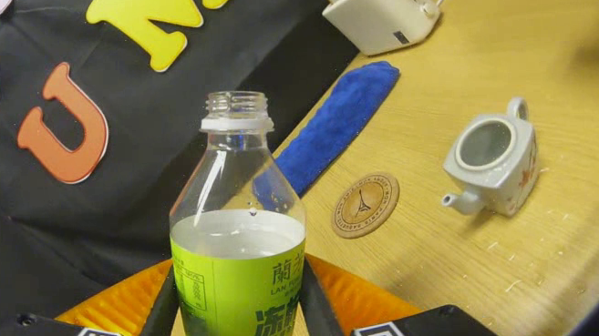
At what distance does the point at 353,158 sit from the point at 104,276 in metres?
0.76

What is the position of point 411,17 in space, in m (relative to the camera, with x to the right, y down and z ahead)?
(0.204, -0.270, 0.397)

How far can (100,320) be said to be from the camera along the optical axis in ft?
0.20

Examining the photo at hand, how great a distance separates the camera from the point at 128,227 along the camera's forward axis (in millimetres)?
628

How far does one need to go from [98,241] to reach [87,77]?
0.50 meters

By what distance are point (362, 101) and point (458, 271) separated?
1.173 ft

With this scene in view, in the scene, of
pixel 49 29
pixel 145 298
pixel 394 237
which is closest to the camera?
pixel 145 298

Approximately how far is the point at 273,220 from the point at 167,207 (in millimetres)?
625

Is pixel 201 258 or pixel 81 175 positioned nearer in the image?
pixel 201 258

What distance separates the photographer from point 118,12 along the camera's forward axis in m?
0.45

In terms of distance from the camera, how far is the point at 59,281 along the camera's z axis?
20.87 inches

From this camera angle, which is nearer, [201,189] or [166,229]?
[201,189]

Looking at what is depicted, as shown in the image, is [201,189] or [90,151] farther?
[90,151]

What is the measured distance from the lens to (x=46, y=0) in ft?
1.27

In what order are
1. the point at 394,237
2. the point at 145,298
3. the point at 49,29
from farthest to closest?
the point at 49,29
the point at 394,237
the point at 145,298

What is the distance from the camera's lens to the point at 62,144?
0.53 metres

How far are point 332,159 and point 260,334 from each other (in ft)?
1.22

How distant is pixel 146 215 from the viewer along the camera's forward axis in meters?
0.63

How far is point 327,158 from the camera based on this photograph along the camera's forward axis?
0.46 m

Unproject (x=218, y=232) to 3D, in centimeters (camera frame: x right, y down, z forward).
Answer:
(-2.5, 2.4, 8.6)

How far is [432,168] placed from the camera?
0.937 ft

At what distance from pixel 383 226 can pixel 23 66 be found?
879 mm

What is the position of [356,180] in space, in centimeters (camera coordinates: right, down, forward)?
(7.4, 2.0, 37.3)
